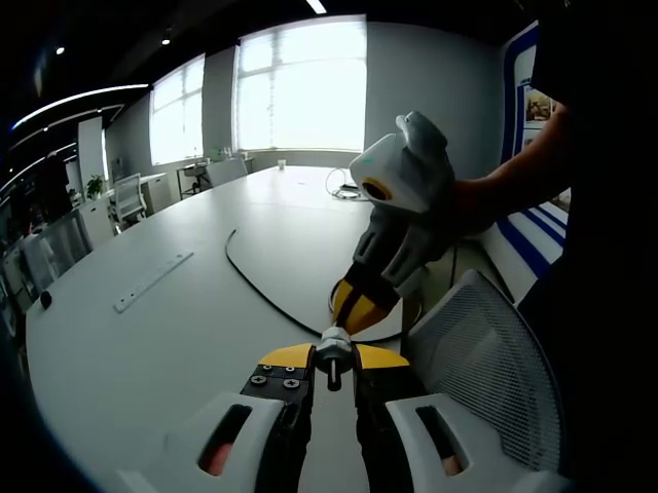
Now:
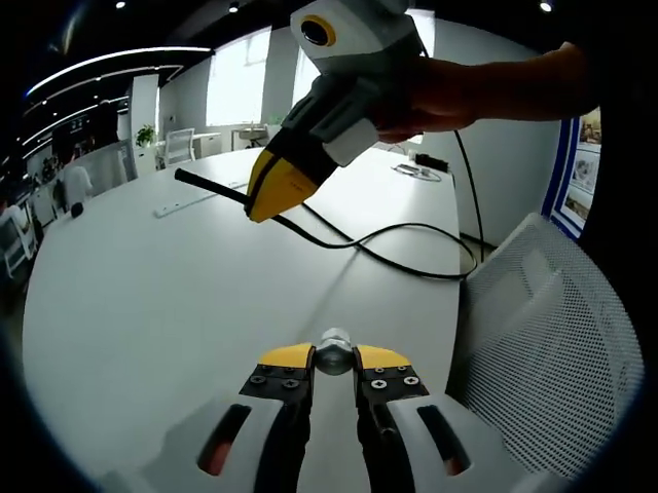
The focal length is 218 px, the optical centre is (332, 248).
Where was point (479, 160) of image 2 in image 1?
hidden
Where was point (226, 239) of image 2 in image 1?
[182, 335]
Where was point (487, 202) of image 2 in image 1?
hidden
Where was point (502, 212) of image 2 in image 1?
hidden
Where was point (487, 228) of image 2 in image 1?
hidden
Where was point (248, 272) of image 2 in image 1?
[208, 371]
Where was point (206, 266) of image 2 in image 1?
[173, 369]
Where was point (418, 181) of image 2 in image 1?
[361, 204]
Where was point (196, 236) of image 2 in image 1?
[157, 334]
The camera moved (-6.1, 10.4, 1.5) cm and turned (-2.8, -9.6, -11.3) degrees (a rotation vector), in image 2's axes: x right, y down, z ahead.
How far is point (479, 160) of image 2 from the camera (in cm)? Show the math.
Same point in image 1: hidden, so can't triangulate
Depth by eye ≈ 178.5 cm
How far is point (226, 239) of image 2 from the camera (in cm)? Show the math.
Same point in image 1: (182, 335)
Lens distortion: too large to triangulate
Depth by eye ≈ 32.9 cm
